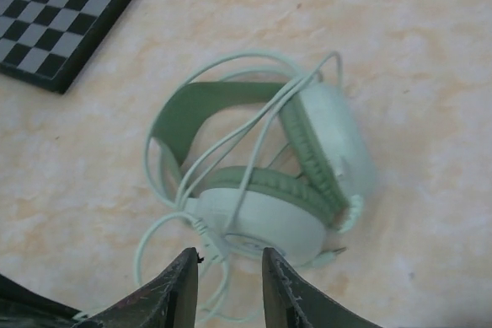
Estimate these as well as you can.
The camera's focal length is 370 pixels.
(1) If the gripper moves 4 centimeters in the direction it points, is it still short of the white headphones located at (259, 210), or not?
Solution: Yes.
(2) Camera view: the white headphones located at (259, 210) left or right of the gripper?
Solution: Right.
